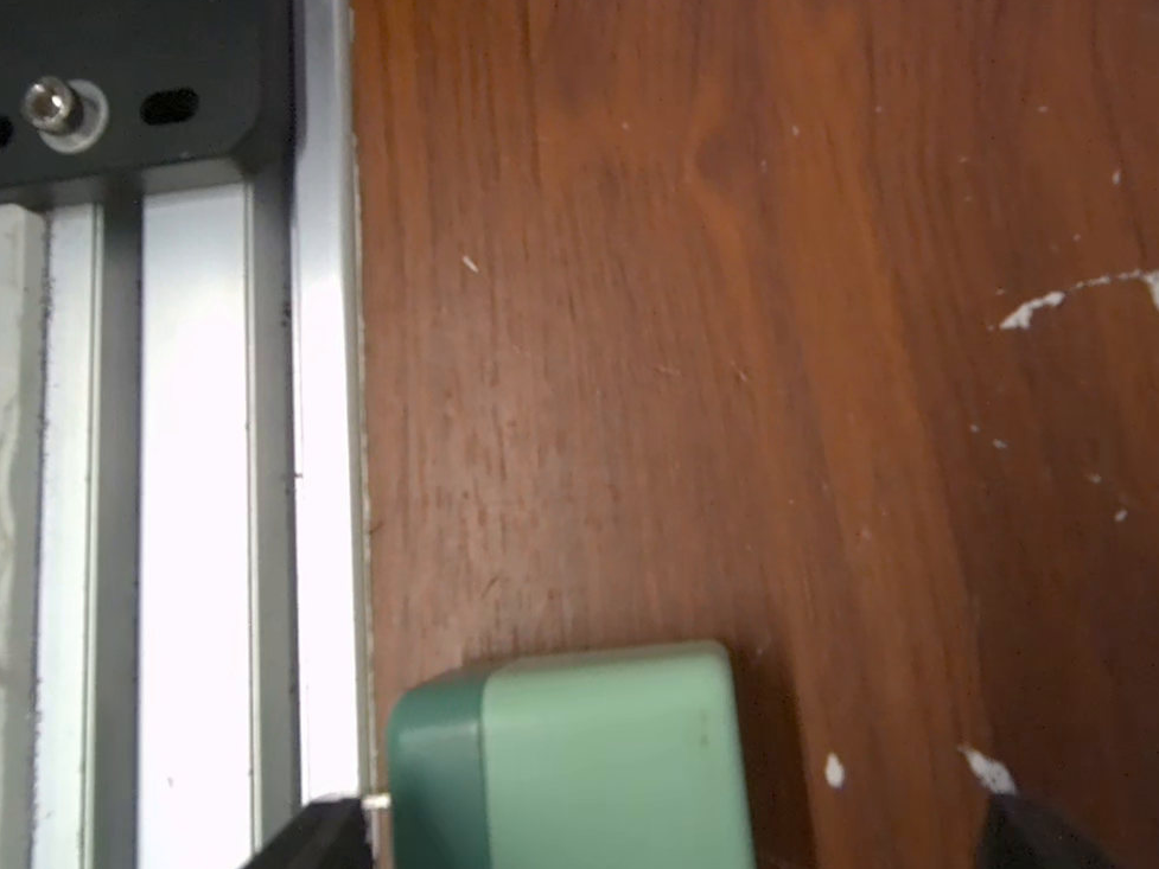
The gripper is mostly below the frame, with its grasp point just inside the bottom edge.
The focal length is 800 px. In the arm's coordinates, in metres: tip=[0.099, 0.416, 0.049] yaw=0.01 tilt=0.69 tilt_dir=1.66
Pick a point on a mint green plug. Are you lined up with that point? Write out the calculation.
Mint green plug: pixel (603, 849)
Where the gripper would land if lowered vertically: (672, 848)
Error right in the picture ≈ -0.009 m
Error up in the picture ≈ -0.001 m
Picture right, in the arm's axes = (cos(yaw), sin(yaw)) = (cos(0.01), sin(0.01)) = (1.000, 0.010)
Picture up, in the arm's axes = (-sin(yaw), cos(yaw)) = (-0.010, 1.000)
Move = error right · picture right + error up · picture up = -0.009 · (1.000, 0.010) + (-0.001) · (-0.010, 1.000) = (-0.009, -0.001) m
New position = tip + move = (0.099, 0.416) + (-0.009, -0.001) = (0.090, 0.415) m
Distance to move = √((-0.009)² + (-0.001)²) = 0.009 m
Lined up (within 0.02 m)? 0.009 < 0.02, so yes
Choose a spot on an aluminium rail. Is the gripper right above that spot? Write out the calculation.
Aluminium rail: pixel (196, 417)
Where the gripper would land if lowered vertically: (672, 848)
Error right in the picture ≈ -0.086 m
Error up in the picture ≈ 0.056 m
Picture right, in the arm's axes = (cos(yaw), sin(yaw)) = (cos(0.01), sin(0.01)) = (1.000, 0.010)
Picture up, in the arm's axes = (-sin(yaw), cos(yaw)) = (-0.010, 1.000)
Move = error right · picture right + error up · picture up = -0.086 · (1.000, 0.010) + 0.056 · (-0.010, 1.000) = (-0.087, 0.055) m
New position = tip + move = (0.099, 0.416) + (-0.087, 0.055) = (0.012, 0.471) m
Distance to move = √((-0.087)² + 0.055²) = 0.103 m
Lined up (within 0.02 m)? 0.103 ≥ 0.02, so no
